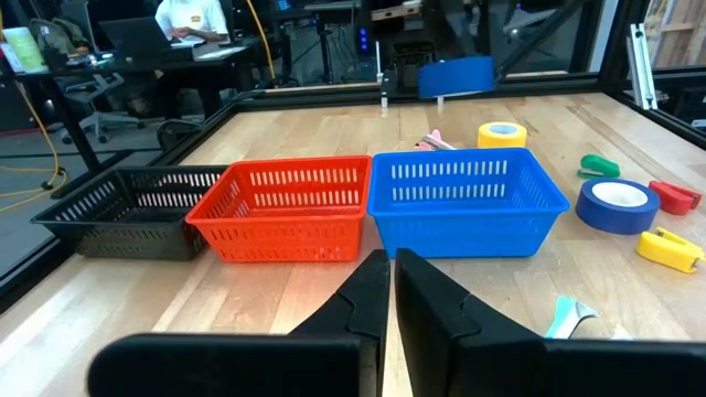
<question>If the black basket at x=136, y=233 were knocked straight sideways toward the closer of the photo's left and right edges, which edge would it head for, right or left?</question>
<answer>left</answer>
<question>Were the photo printed and hung upside down on a wall, which of the blue tape roll at x=623, y=216 or the yellow tape roll at x=499, y=133 would be seen nearer the floor?</question>
<answer>the yellow tape roll</answer>
<question>If someone named the wrong side of the yellow tape roll at x=499, y=133 for the blue tape roll at x=623, y=216 from the camera's view, which side would a correction say: right or left?</question>
<answer>right</answer>
<question>Starting at the middle of the photo, does the path to the blue basket at x=487, y=200 head away from or towards the right border?</question>
<answer>towards</answer>
